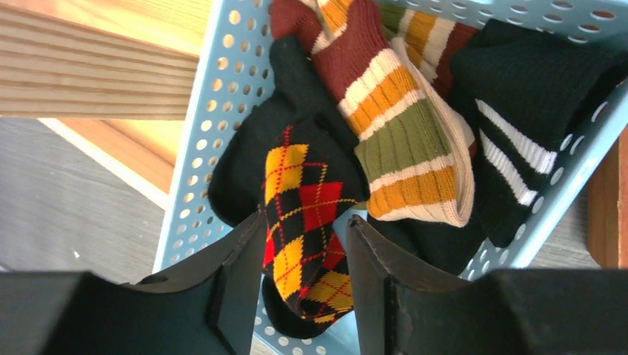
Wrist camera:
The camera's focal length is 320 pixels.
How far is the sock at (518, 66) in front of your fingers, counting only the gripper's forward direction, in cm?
4.6
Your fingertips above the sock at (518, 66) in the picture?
no
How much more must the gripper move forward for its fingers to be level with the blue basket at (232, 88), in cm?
11.9
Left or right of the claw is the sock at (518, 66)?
right
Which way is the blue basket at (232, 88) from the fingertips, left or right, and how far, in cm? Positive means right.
-5.3
